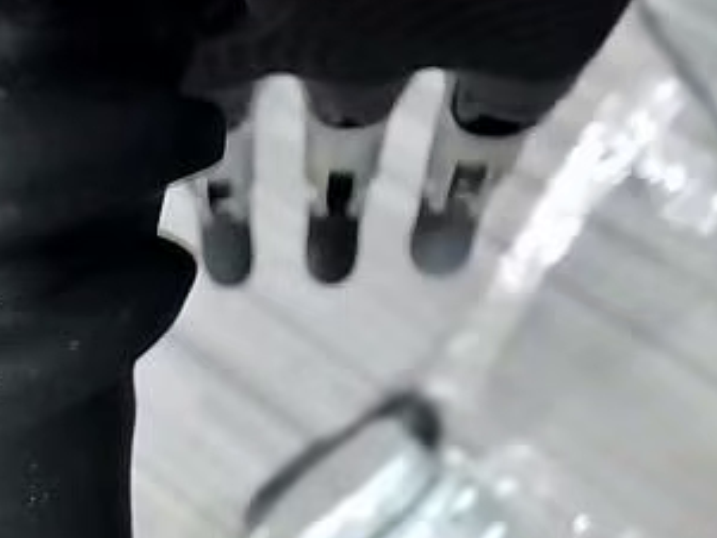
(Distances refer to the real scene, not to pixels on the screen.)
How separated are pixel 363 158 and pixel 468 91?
0.121 ft

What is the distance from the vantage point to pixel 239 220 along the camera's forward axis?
0.579 feet

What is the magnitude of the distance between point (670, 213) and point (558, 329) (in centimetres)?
12.2

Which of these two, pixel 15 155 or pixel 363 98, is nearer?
pixel 15 155

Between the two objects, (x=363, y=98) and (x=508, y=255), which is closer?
(x=363, y=98)

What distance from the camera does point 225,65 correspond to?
0.111 m

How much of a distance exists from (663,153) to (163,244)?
616 mm

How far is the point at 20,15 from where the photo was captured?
2.04 inches

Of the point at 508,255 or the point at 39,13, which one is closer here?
the point at 39,13

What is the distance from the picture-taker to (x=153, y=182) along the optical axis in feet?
0.217

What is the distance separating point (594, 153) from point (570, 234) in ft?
0.217

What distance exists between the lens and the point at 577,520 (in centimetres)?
60.2

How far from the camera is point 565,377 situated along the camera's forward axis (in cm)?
61.3

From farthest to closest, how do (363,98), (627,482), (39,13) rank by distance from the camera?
(627,482) > (363,98) > (39,13)

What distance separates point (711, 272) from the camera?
2.036 feet

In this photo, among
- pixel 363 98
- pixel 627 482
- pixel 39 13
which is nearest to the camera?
pixel 39 13

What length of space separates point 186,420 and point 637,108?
1.463ft

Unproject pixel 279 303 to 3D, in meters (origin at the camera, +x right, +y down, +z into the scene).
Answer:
(-0.068, 0.029, 0.619)

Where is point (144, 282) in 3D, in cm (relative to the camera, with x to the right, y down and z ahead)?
(-2.1, 0.1, 6.8)

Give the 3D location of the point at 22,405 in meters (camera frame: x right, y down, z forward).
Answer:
(-0.029, 0.012, 0.059)

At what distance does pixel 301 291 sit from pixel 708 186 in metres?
0.326

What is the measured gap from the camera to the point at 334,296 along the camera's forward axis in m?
0.620

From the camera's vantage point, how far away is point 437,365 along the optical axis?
0.614m
